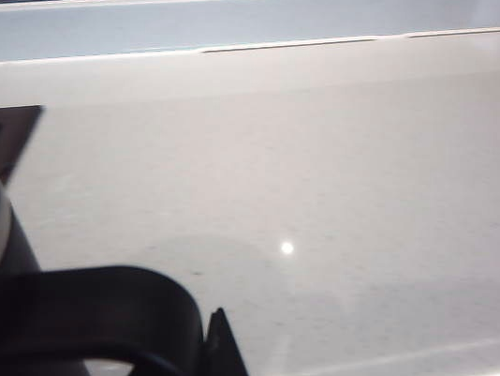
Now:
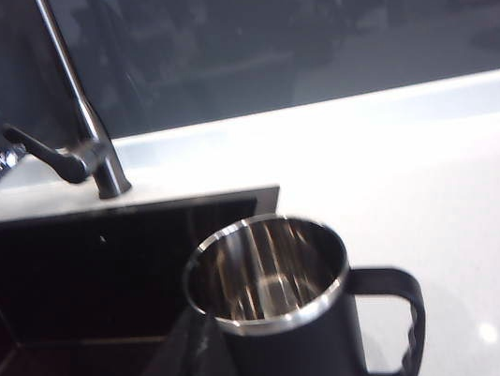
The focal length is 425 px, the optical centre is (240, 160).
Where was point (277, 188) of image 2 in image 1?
[38, 110]
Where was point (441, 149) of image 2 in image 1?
[263, 74]
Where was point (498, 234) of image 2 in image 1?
[321, 184]
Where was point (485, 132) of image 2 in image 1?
[311, 58]
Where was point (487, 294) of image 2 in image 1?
[305, 273]
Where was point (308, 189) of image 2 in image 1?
[87, 116]
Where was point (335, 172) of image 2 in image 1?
[130, 93]
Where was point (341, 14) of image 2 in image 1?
out of view
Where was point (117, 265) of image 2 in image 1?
out of view
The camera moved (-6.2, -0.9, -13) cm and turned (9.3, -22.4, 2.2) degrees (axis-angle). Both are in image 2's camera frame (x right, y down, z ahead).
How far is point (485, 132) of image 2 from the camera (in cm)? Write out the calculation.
Same point in image 1: (311, 58)
Lens distortion: small
Corrected for the turn = (311, 58) rotated by (-9.3, 22.4, -2.2) degrees = (496, 113)
Disparity in y = 113 − 132 = -19 px
Pixels from centre = 113 − 160 = -47 px
Depth = (focal length × move down − pixels from centre × move ahead) ÷ disparity = (425 × (-0.9) − (-47) × (-13)) ÷ (-19) = (-382.5 − 611) ÷ (-19) = -993.5 ÷ (-19) = 52.3 cm
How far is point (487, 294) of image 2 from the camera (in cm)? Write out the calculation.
Same point in image 1: (305, 273)
Lens distortion: small
Corrected for the turn = (305, 273) rotated by (-9.3, 22.4, -2.2) degrees = (515, 371)
Disparity in y = 371 − 294 = 77 px
Pixels from centre = 371 − 160 = 211 px
Depth = (focal length × move down − pixels from centre × move ahead) ÷ disparity = (425 × (-0.9) − 211 × (-13)) ÷ 77 = (-382.5 − (-2743)) ÷ 77 = 2360.5 ÷ 77 = 30.7 cm
